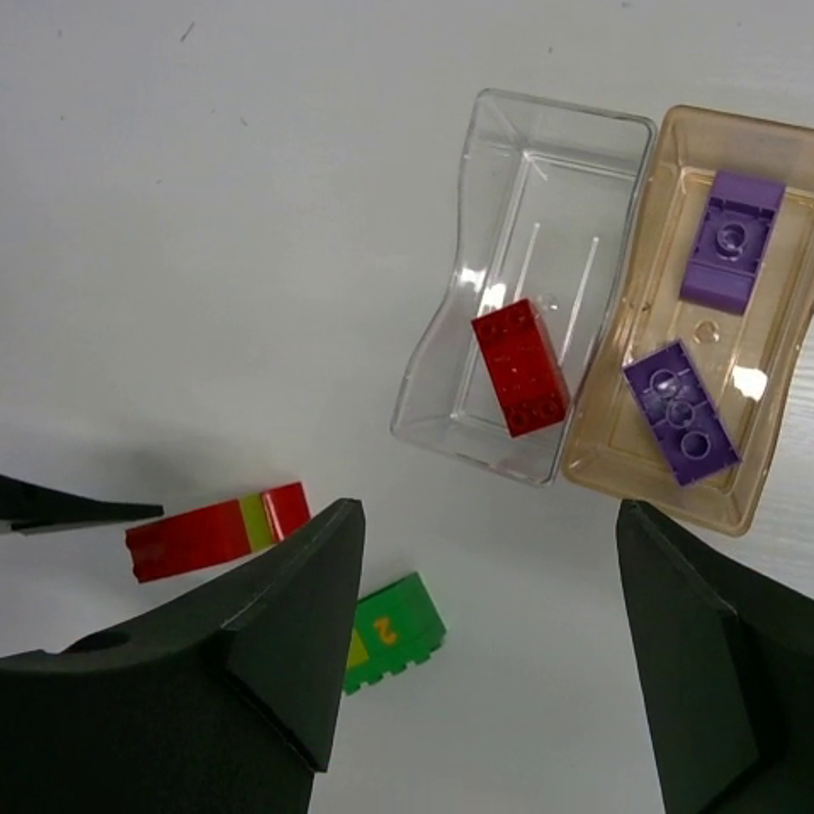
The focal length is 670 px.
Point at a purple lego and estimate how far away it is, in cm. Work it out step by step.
Position in the image: (668, 390)
Edge pixels: (651, 354), (710, 473)
Apparent size = sqrt((710 - 651)**2 + (473 - 354)**2) = 133 px
Real size ~ 6.1 cm
Depth = focal length * real size / apparent size = 670 * 6.1 / 133 = 30.7 cm
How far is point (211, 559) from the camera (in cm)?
34.9
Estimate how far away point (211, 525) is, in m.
0.349
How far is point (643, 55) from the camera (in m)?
0.328
